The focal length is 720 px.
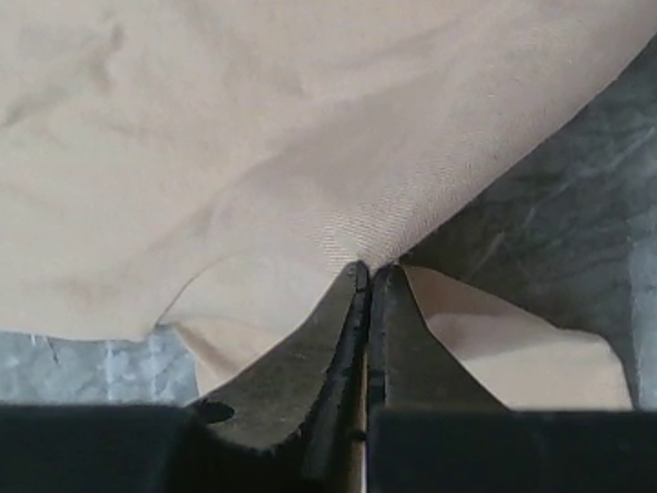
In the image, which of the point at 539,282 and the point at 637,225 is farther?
the point at 539,282

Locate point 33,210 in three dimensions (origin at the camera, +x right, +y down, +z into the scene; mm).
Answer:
(-140, -18, 357)

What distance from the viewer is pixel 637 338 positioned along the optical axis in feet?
0.74

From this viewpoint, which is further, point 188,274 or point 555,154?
point 188,274

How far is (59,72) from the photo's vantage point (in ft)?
1.03

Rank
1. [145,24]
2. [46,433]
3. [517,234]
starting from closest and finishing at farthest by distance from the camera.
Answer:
[46,433] < [517,234] < [145,24]

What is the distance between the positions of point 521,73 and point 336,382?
12.3 centimetres

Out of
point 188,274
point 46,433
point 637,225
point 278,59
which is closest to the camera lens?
point 46,433

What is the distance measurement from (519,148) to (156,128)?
169 mm

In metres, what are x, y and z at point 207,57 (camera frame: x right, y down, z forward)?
(-0.046, -0.072, 0.274)

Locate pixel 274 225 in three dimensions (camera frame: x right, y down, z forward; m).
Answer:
(-0.020, -0.008, 0.273)

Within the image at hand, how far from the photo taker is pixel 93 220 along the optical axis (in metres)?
0.34

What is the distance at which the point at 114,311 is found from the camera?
34.8 cm

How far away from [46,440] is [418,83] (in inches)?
8.23

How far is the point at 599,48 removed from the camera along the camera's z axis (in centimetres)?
17.5

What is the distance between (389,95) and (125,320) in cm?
17.8

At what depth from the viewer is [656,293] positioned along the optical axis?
217mm

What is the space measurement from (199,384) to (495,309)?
15.0cm

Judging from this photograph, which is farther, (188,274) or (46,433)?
(188,274)

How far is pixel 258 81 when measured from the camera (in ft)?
0.87

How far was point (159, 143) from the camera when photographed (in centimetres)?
30.1

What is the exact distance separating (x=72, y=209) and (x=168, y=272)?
0.06 metres

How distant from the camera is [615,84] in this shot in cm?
20.3
